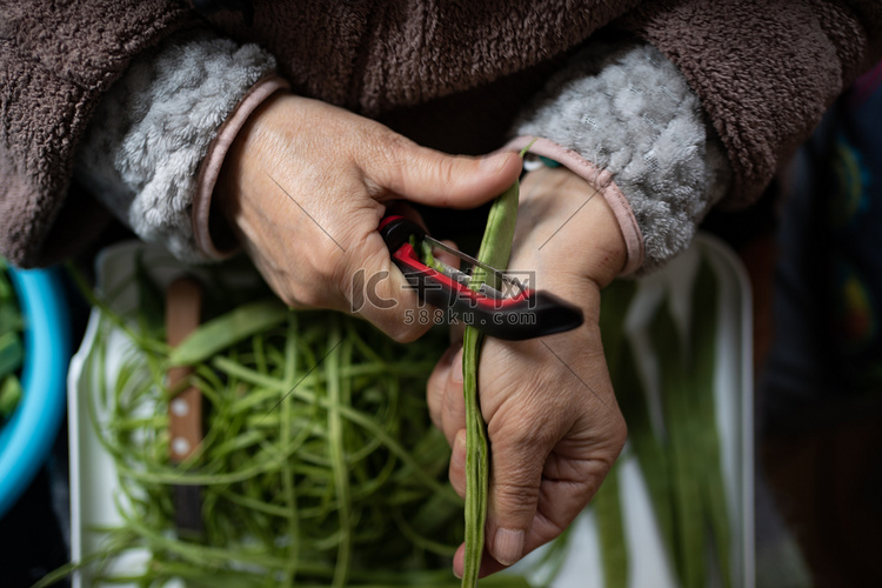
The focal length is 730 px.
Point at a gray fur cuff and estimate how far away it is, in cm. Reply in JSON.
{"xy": [166, 133], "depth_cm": 36.5}
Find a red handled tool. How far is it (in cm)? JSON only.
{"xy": [479, 303], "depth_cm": 31.2}
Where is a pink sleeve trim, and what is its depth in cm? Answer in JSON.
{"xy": [219, 156], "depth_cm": 36.7}
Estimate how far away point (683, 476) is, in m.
0.516
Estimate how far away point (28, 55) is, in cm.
37.1
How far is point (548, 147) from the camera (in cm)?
37.4
